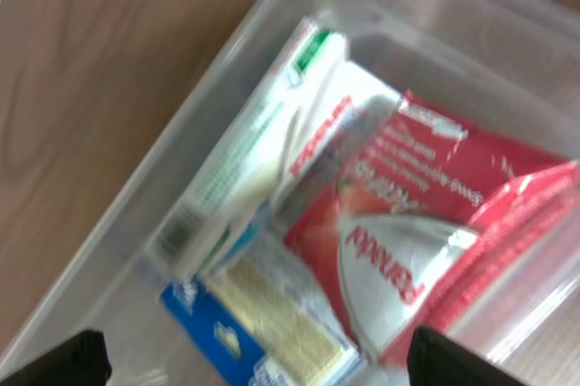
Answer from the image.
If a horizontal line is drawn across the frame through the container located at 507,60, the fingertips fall below it.
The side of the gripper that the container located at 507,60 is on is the right.
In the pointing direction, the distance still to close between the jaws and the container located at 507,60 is 5.7 inches.
